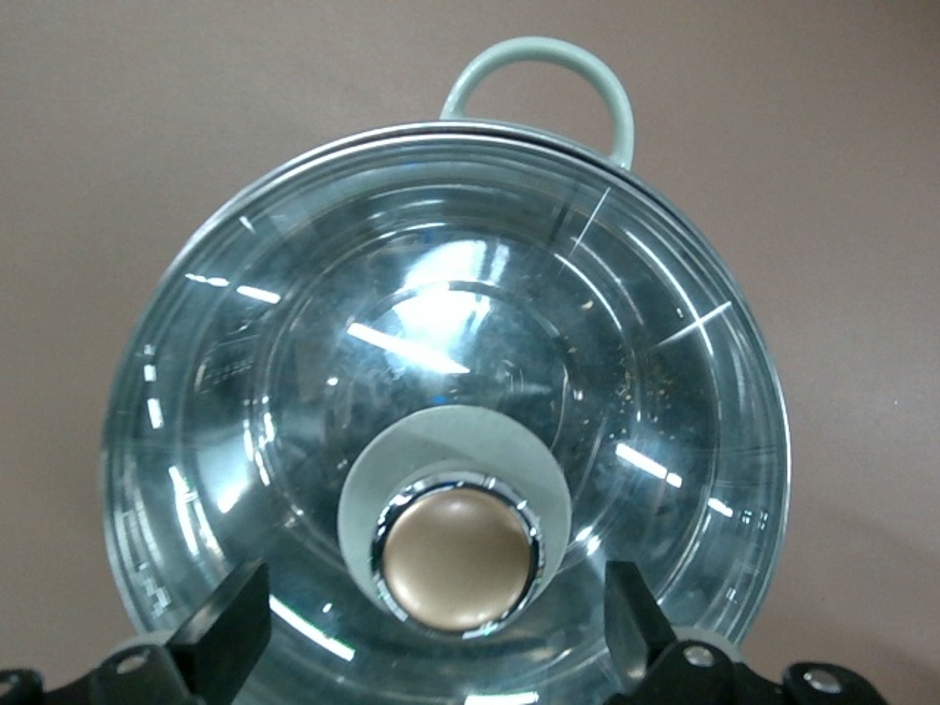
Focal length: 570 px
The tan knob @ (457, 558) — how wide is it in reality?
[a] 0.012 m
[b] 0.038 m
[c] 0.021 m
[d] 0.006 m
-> b
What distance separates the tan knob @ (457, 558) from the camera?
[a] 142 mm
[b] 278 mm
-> a
